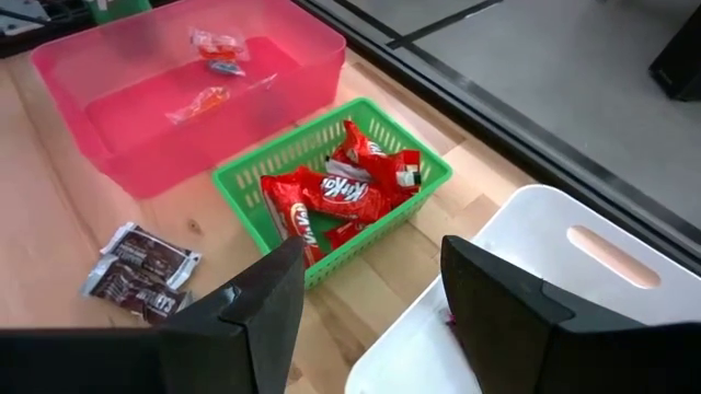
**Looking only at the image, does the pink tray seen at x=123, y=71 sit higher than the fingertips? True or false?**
True.

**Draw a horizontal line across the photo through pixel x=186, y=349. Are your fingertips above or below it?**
The fingertips appear above pixel x=186, y=349 in the photo.

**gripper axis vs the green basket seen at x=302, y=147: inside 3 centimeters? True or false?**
false

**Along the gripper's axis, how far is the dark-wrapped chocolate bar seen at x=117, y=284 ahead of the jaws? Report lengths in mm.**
Still 125 millimeters.

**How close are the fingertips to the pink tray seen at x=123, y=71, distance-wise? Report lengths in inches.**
About 16.6 inches straight-line.

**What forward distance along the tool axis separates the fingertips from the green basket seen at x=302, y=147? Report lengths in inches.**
Roughly 8.1 inches.

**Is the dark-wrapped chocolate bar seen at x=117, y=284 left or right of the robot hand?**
Left, no doubt.

